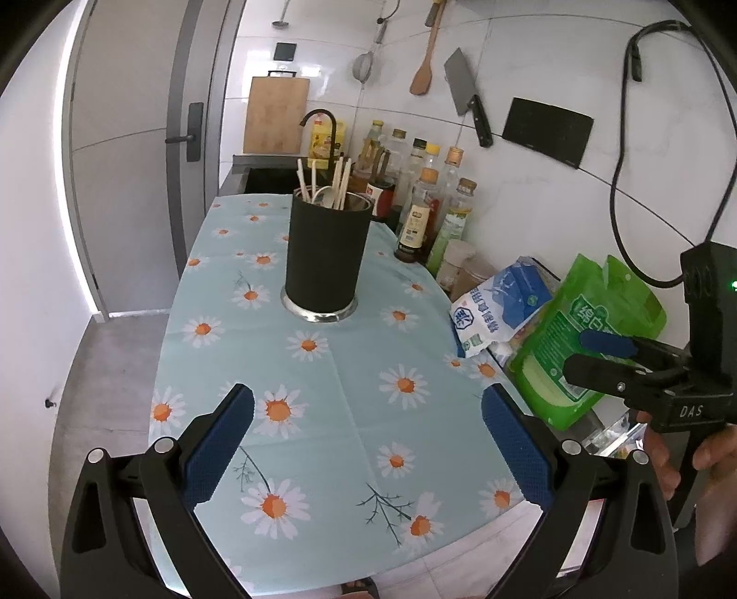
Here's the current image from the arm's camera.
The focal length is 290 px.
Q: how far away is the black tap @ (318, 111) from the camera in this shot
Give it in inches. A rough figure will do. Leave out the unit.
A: 35
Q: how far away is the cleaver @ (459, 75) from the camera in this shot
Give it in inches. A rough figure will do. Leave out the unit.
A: 18
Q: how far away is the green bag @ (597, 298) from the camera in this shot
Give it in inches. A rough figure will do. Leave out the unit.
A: 11
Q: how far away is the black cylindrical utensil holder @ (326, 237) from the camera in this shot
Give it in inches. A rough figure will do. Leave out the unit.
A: 13
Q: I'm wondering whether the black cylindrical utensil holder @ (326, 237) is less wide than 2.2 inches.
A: No.
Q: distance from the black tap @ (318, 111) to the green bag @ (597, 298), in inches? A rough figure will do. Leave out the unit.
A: 42
